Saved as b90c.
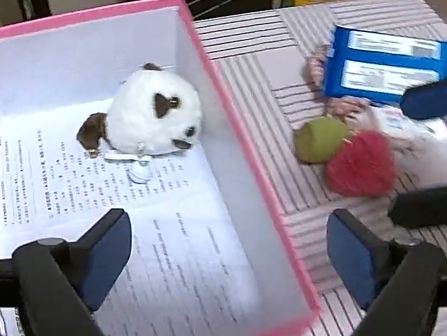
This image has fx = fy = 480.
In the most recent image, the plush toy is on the left.
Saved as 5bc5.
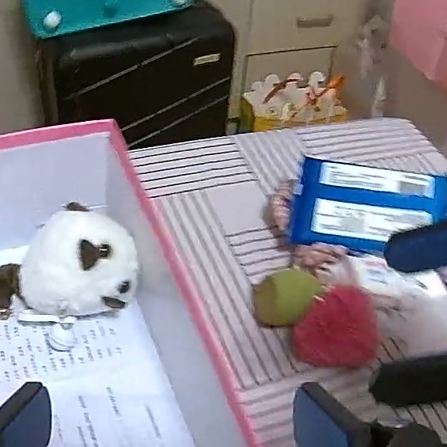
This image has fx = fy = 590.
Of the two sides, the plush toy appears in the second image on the left.
